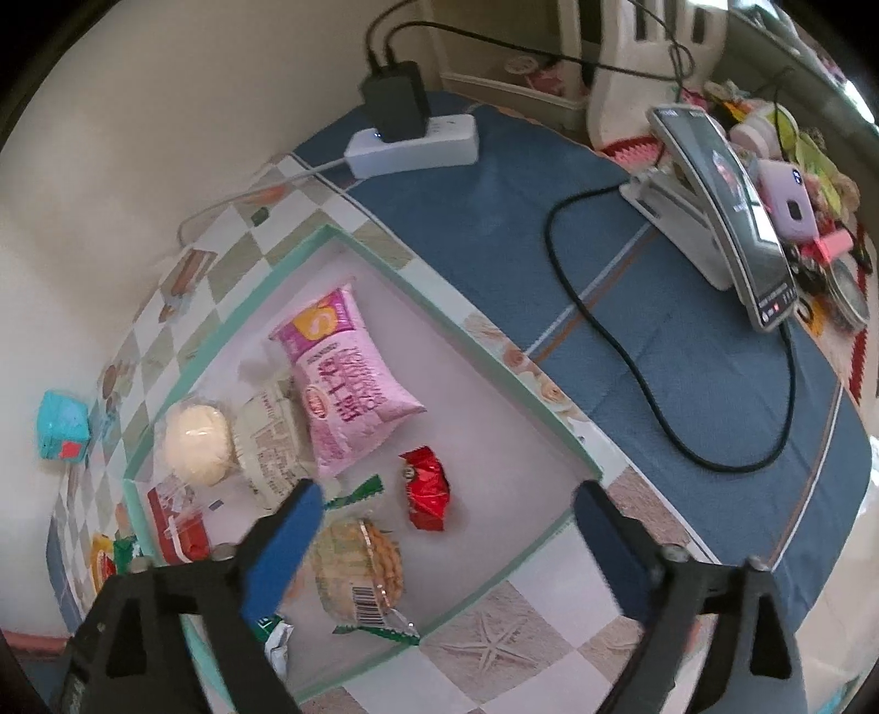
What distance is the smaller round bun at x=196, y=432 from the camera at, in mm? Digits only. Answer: 170
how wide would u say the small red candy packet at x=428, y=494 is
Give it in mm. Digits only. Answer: 20
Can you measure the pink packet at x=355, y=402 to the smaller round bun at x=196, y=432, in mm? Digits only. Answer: 118
